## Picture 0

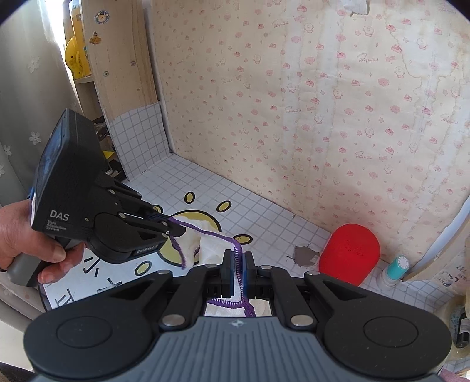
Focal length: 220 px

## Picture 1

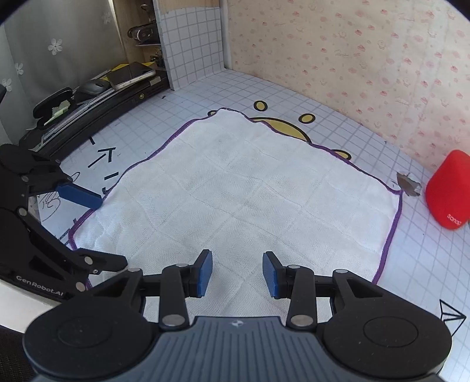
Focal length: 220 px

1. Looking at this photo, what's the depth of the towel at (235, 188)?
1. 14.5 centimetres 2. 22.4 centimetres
2
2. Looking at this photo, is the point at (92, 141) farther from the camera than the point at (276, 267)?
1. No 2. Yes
2
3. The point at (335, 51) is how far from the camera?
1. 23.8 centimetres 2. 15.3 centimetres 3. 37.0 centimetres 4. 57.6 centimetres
1
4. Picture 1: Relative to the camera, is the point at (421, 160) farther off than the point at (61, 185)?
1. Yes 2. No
1
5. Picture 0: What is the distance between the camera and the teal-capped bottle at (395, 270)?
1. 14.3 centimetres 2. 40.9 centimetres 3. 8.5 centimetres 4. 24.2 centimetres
4
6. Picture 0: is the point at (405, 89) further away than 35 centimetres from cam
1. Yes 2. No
2
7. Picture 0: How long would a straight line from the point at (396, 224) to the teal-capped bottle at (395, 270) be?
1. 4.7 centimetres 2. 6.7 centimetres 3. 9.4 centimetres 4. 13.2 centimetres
2
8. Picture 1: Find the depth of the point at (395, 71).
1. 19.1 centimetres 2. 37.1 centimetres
1
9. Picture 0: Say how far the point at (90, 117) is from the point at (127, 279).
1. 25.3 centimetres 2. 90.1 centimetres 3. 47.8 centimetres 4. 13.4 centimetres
3
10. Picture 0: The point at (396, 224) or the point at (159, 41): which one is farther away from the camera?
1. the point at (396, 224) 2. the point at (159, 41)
2
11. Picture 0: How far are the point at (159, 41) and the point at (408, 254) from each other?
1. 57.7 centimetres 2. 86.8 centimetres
1
